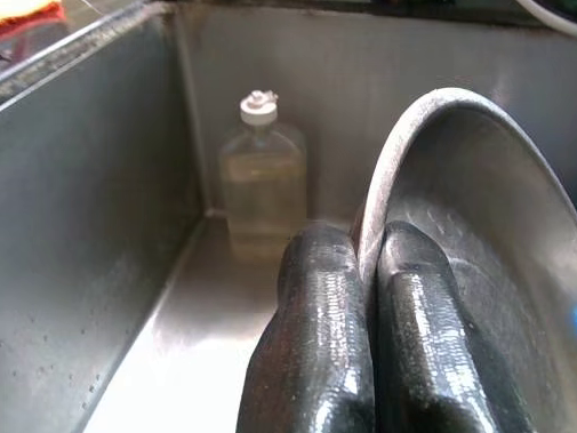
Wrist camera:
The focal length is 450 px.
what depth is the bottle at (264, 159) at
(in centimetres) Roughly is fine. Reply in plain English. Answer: Depth: 37 cm.
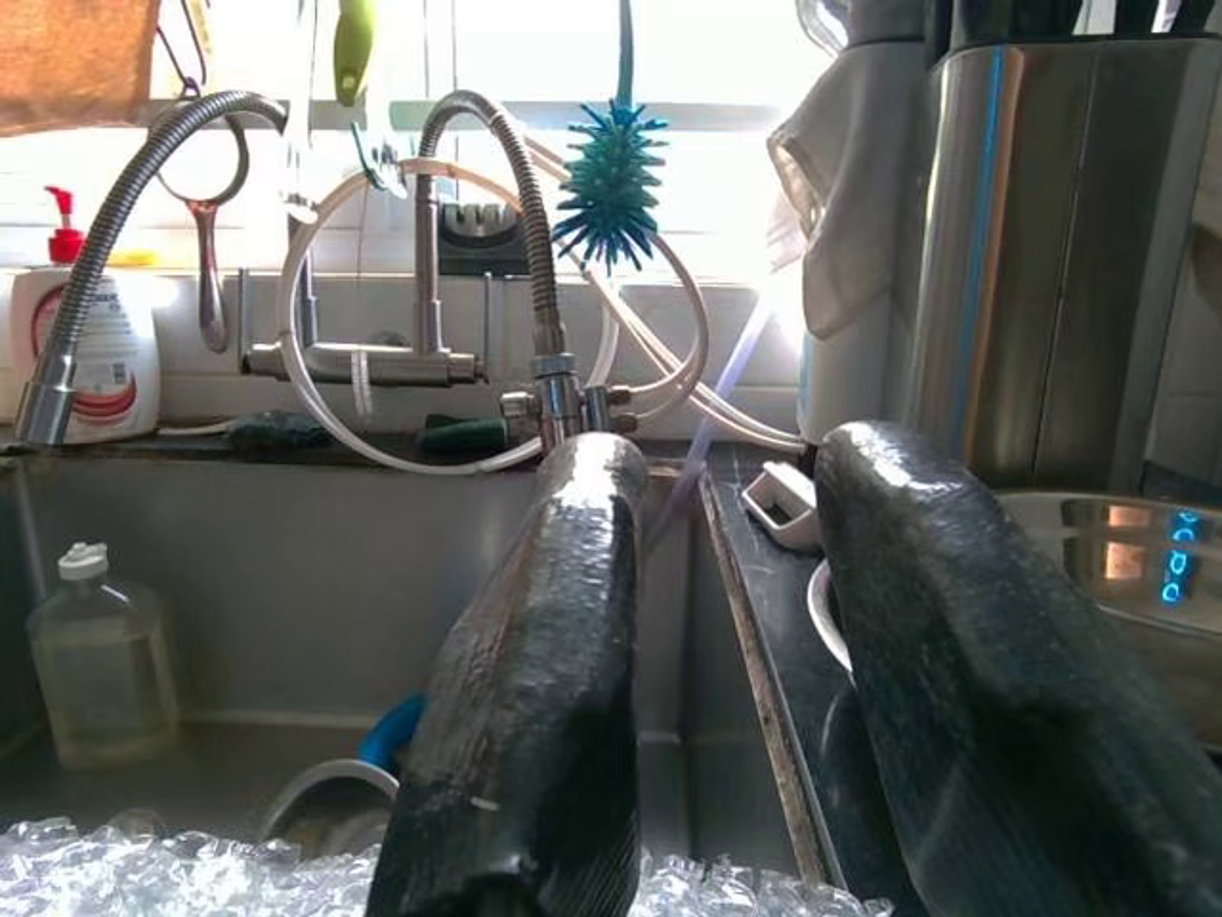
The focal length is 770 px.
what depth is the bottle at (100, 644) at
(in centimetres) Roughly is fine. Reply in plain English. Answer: Depth: 52 cm.
